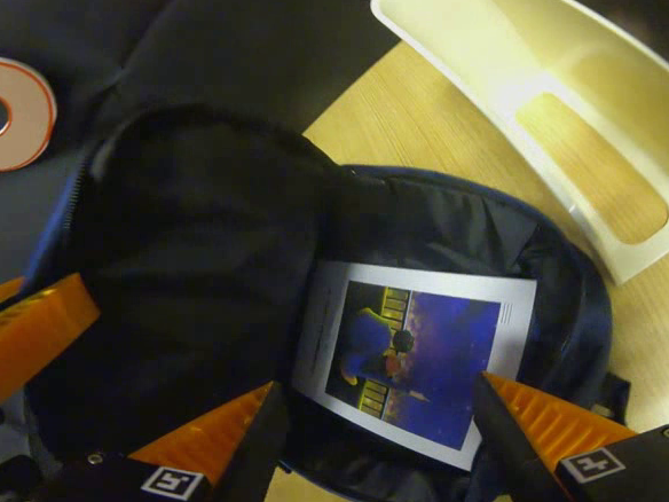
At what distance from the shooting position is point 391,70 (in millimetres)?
439

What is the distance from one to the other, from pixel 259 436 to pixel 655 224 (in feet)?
0.899

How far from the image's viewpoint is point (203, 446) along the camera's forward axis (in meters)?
0.096

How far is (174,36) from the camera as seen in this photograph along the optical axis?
1.051ft

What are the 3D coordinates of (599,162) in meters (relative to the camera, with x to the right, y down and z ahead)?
(0.199, -0.074, 0.216)

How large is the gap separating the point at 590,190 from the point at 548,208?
0.039m

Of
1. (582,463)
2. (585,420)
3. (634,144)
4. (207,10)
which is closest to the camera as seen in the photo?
(582,463)

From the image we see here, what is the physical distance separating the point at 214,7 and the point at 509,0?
1.008 feet

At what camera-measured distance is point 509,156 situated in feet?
0.931

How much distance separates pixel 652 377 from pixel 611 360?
0.040 metres

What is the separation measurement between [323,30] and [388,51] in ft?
0.371

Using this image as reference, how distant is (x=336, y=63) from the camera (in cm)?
44.7

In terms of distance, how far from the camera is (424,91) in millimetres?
385

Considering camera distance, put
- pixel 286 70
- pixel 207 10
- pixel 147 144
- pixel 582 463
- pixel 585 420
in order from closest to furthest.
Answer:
pixel 582 463 < pixel 585 420 < pixel 147 144 < pixel 207 10 < pixel 286 70

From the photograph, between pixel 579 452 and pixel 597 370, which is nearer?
pixel 579 452

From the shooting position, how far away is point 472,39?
8.72 inches

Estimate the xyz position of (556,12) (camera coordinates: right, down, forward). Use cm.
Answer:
(12.6, -15.6, 13.9)

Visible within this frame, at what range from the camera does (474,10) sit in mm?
200

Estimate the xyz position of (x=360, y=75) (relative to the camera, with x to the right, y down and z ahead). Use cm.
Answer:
(3.4, -29.0, 47.8)

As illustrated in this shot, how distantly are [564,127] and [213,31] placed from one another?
1.263ft

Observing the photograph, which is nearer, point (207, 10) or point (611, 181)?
point (611, 181)

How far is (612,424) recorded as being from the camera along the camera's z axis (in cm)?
7.8

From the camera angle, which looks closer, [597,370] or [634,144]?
[597,370]
